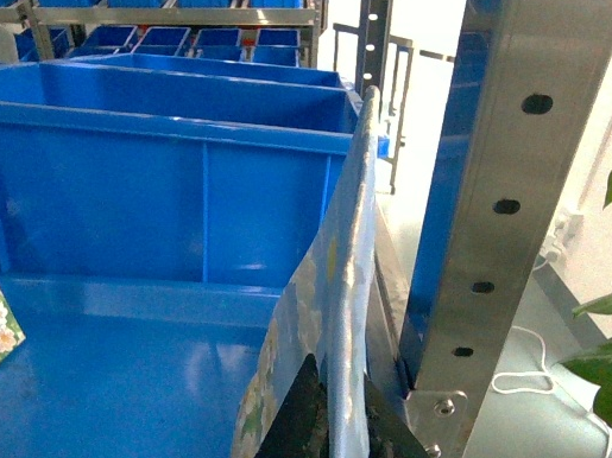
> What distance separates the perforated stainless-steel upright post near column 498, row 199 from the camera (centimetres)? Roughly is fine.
24 cm
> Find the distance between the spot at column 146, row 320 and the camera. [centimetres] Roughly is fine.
42 cm
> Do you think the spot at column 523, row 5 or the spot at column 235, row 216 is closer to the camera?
the spot at column 523, row 5
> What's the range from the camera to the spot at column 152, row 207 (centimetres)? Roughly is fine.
40 cm
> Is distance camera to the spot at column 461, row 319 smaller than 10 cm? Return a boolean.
false
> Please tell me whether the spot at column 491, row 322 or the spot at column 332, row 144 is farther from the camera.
the spot at column 332, row 144
